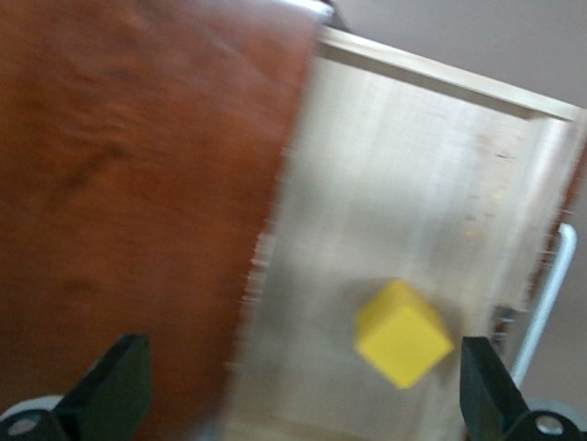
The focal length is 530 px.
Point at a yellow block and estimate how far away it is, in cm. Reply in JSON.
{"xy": [404, 339], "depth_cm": 36.2}
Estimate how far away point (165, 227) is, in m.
0.320
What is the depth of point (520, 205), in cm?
37.3
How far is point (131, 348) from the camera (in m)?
0.141
